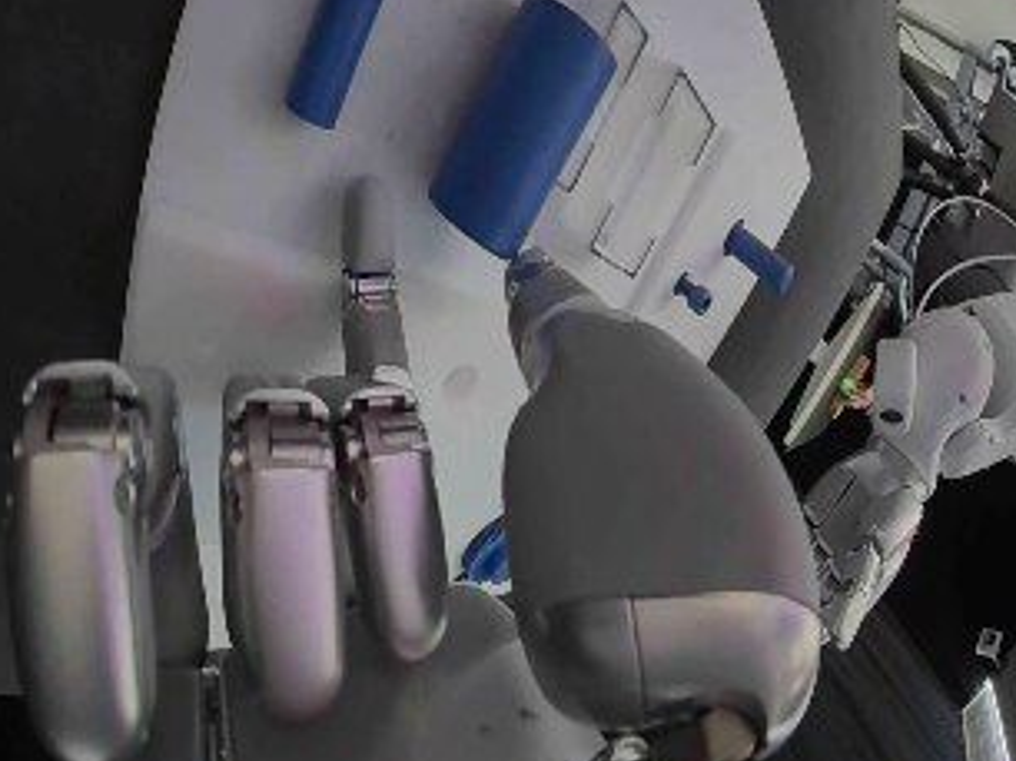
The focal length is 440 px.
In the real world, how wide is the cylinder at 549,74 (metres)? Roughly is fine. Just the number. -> 0.03
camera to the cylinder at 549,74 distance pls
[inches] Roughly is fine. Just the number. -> 4
